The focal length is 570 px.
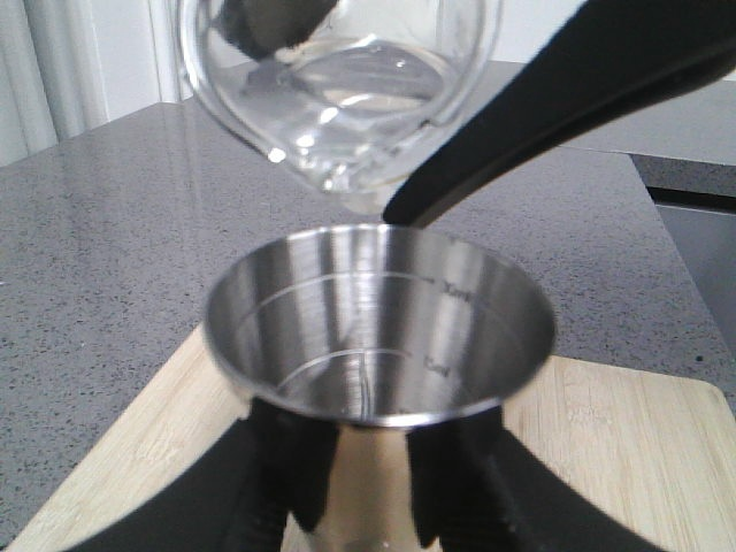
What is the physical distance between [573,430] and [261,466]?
217mm

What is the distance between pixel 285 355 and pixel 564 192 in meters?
0.517

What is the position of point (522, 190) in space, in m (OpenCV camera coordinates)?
(0.156, -0.063, 0.575)

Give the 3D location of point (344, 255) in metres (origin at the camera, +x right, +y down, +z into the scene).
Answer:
(-0.005, 0.001, 0.107)

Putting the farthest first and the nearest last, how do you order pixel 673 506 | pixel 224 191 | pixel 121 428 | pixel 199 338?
pixel 224 191, pixel 199 338, pixel 121 428, pixel 673 506

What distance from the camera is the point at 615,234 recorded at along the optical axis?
0.492m

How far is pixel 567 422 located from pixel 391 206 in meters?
0.201

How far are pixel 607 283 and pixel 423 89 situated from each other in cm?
32.7

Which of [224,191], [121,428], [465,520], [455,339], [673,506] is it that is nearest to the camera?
[465,520]

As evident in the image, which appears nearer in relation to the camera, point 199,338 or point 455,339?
point 455,339

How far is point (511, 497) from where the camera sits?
7.0 cm

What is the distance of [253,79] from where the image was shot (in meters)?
0.141

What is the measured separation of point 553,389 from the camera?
11.21 inches

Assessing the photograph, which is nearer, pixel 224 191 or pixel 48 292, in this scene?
pixel 48 292

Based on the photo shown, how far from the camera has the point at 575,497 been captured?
0.230 ft

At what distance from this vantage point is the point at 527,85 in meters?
0.089

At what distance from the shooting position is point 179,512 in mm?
65

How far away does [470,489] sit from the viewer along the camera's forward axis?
80 millimetres

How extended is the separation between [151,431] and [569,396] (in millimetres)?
196

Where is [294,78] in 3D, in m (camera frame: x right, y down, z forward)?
(-0.018, -0.043, 0.140)

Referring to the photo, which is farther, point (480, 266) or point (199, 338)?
point (199, 338)

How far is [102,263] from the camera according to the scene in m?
0.408

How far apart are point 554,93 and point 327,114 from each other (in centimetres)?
6.6
